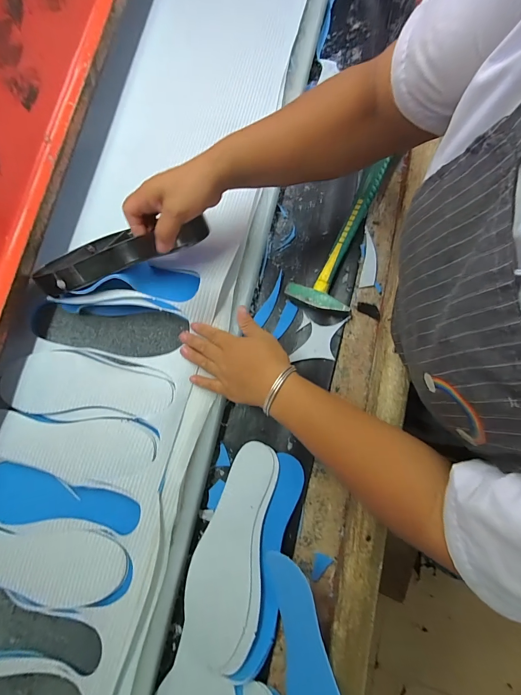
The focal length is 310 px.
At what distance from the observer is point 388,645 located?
3.820 ft

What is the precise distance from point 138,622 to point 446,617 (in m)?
1.36

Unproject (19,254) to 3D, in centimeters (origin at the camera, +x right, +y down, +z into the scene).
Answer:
(-32.3, -12.4, 41.4)

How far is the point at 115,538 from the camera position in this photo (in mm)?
411

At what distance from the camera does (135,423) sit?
1.422ft

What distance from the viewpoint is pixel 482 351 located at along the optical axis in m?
0.20

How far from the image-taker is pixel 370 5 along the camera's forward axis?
1.820 ft

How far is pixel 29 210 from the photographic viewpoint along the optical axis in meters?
0.42

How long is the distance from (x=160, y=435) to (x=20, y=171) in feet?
1.30

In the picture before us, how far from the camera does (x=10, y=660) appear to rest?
39.9cm

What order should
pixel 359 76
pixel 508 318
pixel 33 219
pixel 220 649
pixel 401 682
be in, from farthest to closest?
pixel 401 682 > pixel 33 219 > pixel 220 649 > pixel 359 76 > pixel 508 318

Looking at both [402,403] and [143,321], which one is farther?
[143,321]

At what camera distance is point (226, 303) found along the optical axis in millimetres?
446

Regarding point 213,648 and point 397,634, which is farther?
point 397,634

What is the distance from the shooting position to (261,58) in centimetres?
65.2

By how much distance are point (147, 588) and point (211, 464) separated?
16.1cm

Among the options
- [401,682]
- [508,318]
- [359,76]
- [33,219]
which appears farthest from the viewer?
[401,682]

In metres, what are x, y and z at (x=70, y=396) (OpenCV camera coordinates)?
(-0.273, 0.071, 0.448)

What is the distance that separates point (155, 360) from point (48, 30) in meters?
0.46

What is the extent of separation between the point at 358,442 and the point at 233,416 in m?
0.20

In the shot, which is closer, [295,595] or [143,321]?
[295,595]

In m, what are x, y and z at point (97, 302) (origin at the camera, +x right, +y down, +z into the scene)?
(-0.228, -0.063, 0.436)

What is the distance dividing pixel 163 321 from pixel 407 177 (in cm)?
41.7
